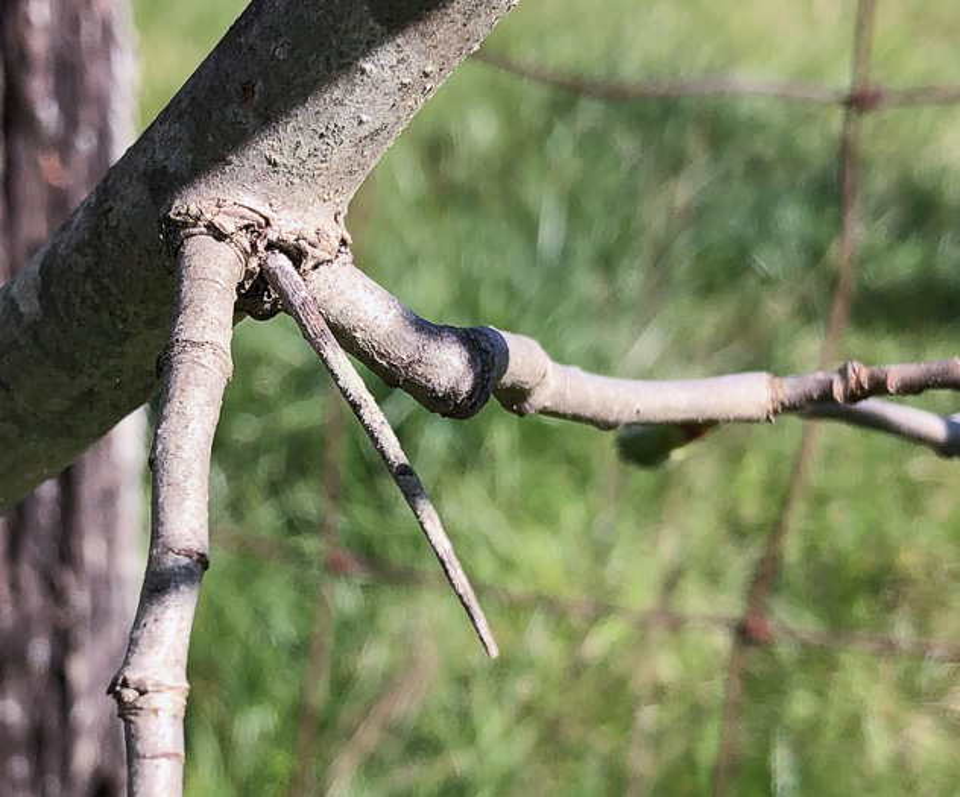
the thin twig at (x=178, y=518) width estimate - 5 millimetres
less depth (the knot on branch at (x=255, y=242) vs the thin twig at (x=178, y=518)) - the thin twig
3D dist the thin twig at (x=178, y=518) to the knot on branch at (x=255, y=242) - 43 millimetres
